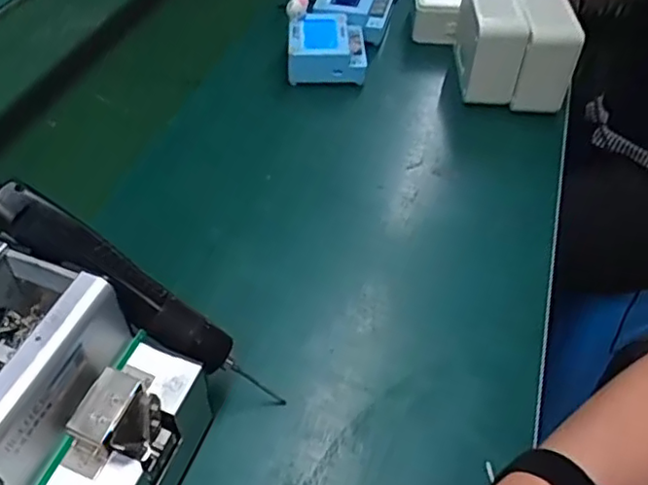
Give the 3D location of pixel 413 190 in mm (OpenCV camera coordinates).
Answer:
(92, -54, 638)

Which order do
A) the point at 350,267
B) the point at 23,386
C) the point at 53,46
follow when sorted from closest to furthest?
the point at 23,386 → the point at 350,267 → the point at 53,46

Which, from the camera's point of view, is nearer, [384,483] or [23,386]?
[23,386]

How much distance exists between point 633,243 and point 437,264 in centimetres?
43.2

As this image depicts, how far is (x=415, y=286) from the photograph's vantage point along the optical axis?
1.856 feet

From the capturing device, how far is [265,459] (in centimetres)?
44.9

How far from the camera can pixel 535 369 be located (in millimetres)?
514

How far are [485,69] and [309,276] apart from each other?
32.4 centimetres

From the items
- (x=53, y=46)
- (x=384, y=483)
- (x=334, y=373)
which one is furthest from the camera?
(x=53, y=46)

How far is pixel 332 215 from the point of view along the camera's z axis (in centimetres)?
61.3

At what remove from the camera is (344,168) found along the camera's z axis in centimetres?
66.6

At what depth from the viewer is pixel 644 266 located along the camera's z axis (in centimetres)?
88.2

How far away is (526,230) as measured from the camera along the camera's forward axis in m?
0.615

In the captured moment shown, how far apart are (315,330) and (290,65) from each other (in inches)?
14.53

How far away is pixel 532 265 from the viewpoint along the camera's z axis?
58.7 centimetres

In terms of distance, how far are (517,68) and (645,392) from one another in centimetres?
41.5

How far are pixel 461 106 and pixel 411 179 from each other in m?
0.144

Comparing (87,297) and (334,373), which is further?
(334,373)

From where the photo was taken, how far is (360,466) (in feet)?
1.474

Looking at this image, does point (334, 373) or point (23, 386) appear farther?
point (334, 373)

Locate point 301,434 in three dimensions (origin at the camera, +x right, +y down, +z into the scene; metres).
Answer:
(-0.018, 0.146, 0.459)

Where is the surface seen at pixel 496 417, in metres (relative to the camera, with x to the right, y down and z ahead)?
(0.130, 0.133, 0.477)

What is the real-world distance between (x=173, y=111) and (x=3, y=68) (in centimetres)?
35.0
